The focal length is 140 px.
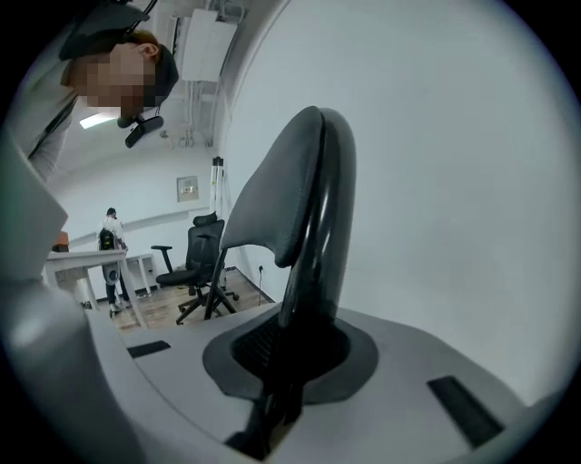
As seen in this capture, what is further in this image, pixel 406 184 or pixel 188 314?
pixel 188 314

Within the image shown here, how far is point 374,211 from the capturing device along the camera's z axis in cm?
32.1

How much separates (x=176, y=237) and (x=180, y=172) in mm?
1437

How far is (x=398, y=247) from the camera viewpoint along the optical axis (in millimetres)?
292

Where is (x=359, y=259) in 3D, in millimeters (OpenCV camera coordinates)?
(208, 83, 397)

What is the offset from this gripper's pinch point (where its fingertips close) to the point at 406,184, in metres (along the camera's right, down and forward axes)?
(0.253, -0.158, 0.130)

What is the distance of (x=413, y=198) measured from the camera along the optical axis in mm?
230

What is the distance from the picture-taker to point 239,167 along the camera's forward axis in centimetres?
123.1

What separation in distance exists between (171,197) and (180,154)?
1.037 metres

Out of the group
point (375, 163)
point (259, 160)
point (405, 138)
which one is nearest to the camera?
point (405, 138)

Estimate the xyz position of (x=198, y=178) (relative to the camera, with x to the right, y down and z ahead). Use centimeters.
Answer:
(-207.3, -122.4, 257.7)

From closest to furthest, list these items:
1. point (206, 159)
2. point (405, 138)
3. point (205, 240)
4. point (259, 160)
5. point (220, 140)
point (405, 138)
point (259, 160)
point (205, 240)
point (220, 140)
point (206, 159)

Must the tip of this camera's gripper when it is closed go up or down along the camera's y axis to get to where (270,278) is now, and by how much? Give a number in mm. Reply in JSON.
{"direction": "down", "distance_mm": 318}

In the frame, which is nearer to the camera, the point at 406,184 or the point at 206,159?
the point at 406,184

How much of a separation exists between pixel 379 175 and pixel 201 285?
1.517 metres

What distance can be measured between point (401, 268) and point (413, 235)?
0.312ft

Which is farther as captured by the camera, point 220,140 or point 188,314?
point 220,140

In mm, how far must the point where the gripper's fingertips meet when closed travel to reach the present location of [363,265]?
364

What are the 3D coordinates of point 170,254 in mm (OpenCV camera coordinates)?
(-2568, 446, 2320)

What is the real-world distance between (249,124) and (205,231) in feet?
4.260

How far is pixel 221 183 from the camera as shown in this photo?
1886 millimetres

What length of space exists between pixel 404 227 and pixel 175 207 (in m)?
3.453

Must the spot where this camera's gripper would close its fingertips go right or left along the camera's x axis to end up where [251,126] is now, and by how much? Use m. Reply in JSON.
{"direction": "left", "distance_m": 0.295}

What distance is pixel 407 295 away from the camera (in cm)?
28.4

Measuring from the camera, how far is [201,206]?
260.7 centimetres

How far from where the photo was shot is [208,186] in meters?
2.678

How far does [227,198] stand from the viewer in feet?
6.896
